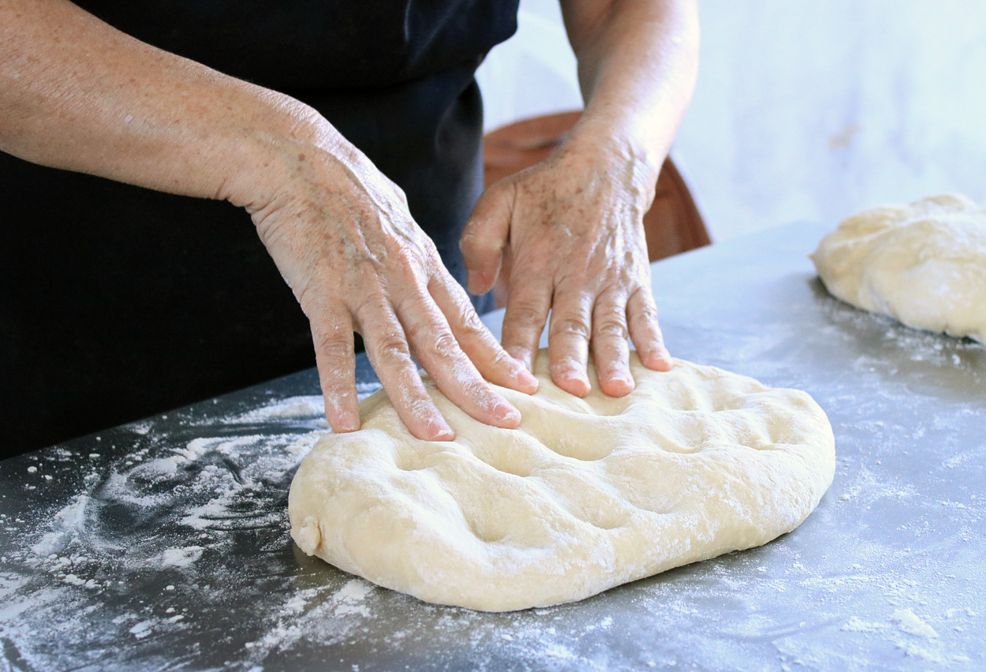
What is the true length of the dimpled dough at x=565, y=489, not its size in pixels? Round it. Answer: 12 inches
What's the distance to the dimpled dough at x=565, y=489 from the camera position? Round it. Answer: 29 inches
